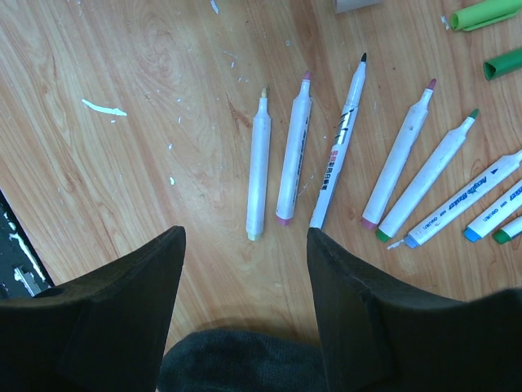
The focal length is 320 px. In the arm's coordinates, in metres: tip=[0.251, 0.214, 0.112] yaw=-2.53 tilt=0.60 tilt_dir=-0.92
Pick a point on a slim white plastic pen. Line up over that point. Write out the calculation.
Slim white plastic pen: pixel (259, 149)
Going straight down, the gripper lands at: (252, 188)
Gap right in the image ≈ 0.005 m
Gap up in the image ≈ 0.030 m
Image right, in the arm's axes = (cos(yaw), sin(yaw)) = (cos(-2.53), sin(-2.53)) = (-0.819, -0.574)
Image up, in the arm's axes = (-sin(yaw), cos(yaw)) = (0.574, -0.819)
Move = gap right · image right + gap up · image up = 0.005 · (-0.819, -0.574) + 0.030 · (0.574, -0.819) = (0.013, -0.027) m
Goal = tip + move = (0.251, 0.214) + (0.013, -0.027) = (0.264, 0.187) m
Length of the move = √(0.013² + (-0.027)²) = 0.030 m
Lined up before moving (within 0.02 m)? 0.030 ≥ 0.02, so no
